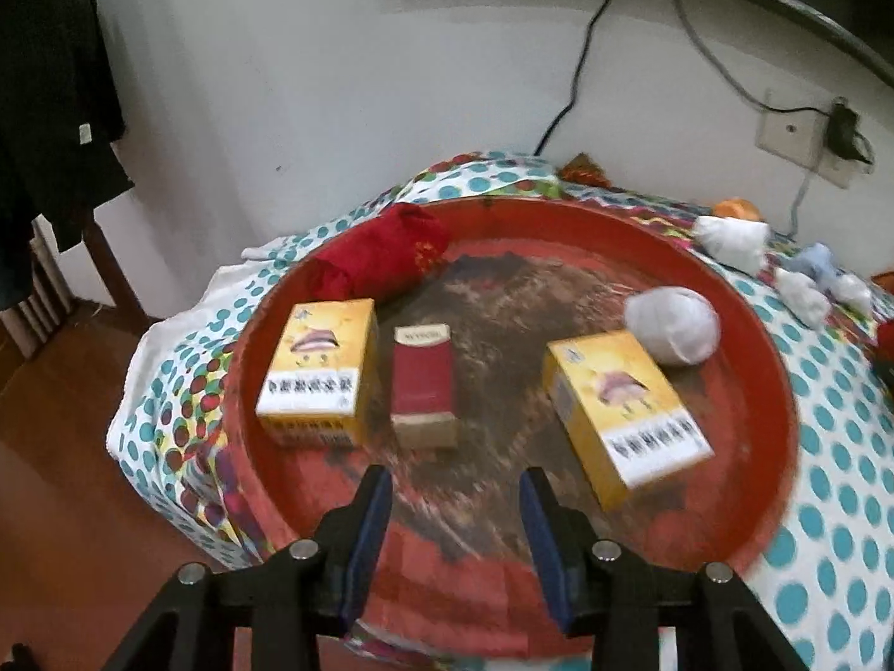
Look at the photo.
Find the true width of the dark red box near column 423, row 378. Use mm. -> approx. 29mm
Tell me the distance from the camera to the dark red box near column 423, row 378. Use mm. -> approx. 184mm
